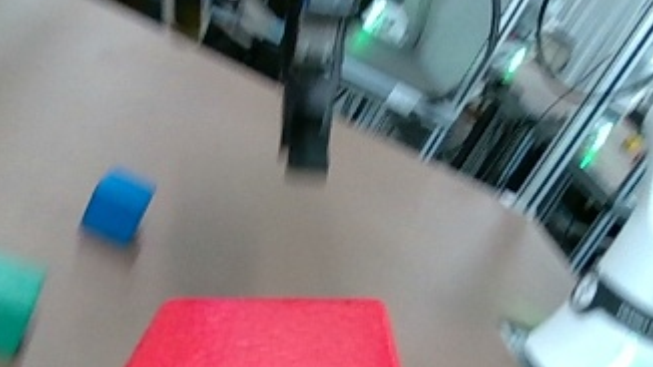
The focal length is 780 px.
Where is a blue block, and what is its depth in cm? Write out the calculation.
Position in the image: (123, 193)
Edges: (104, 236), (131, 176)
Size in pixels = √((131 − 104)² + (236 − 176)²) = 66 px
True size ≈ 6.6 cm
Depth = focal length × true size / size in pixels = 780 × 6.6 / 66 = 78.0 cm
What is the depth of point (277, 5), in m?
0.50
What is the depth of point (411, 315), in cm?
96.2
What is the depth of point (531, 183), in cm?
169.8
